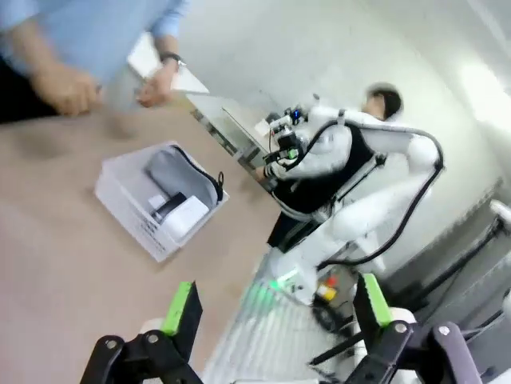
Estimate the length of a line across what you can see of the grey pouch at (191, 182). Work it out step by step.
Real size: about 20.0 cm
Edges: (151, 159), (221, 200)
Size in pixels = sqrt((221 - 151)^2 + (200 - 159)^2) = 81 px
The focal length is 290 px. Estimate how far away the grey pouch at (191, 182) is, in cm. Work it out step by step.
Depth = focal length * real size / size in pixels = 290 * 20.0 / 81 = 71.6 cm
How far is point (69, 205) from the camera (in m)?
0.451
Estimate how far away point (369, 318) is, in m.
0.114
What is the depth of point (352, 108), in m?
3.087
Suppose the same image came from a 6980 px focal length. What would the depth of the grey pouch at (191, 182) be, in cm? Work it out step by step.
Depth = focal length * real size / size in pixels = 6980 * 20.0 / 81 = 1723.5 cm
